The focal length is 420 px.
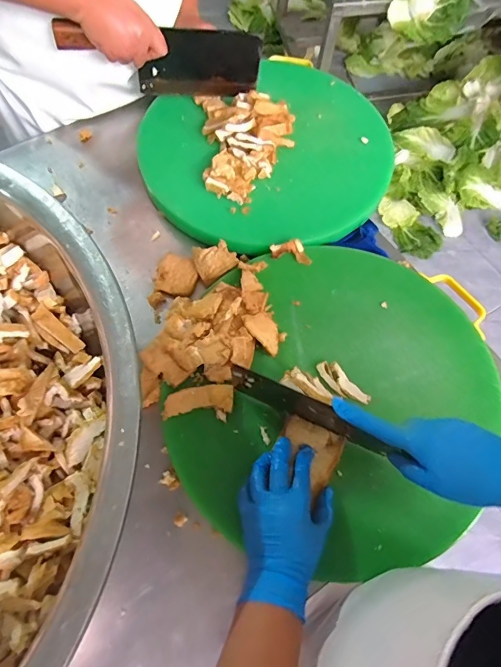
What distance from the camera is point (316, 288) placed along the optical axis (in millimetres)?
578

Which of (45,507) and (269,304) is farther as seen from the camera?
(269,304)

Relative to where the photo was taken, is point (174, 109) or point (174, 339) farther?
point (174, 109)

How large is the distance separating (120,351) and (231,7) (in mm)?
2672

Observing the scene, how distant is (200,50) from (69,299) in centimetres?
43.9

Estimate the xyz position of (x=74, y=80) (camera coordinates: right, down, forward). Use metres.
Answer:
(-0.281, -0.402, 0.667)

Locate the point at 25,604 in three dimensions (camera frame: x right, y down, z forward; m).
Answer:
(-0.191, 0.230, 0.356)

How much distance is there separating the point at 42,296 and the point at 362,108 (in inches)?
23.61

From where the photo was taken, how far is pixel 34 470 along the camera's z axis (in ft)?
1.325

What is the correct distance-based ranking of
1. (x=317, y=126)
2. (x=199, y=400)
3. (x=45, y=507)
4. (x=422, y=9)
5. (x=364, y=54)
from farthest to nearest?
1. (x=364, y=54)
2. (x=422, y=9)
3. (x=317, y=126)
4. (x=199, y=400)
5. (x=45, y=507)

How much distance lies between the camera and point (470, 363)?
531mm

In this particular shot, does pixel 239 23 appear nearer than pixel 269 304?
No

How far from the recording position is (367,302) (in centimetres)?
57.0

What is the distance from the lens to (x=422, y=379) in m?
0.524

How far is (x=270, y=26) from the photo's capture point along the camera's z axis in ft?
7.366

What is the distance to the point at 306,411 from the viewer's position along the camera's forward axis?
48.5 centimetres

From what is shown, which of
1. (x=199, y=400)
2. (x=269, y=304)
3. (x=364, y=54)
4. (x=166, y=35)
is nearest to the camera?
(x=199, y=400)

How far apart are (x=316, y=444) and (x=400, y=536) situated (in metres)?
0.129

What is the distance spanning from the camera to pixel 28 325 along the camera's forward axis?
0.481 meters

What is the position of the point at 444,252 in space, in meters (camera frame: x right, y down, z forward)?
(0.777, -0.326, 1.677)

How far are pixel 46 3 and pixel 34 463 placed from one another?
1.867ft

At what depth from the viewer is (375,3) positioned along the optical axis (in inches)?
53.16

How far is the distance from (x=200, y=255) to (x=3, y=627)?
17.67 inches
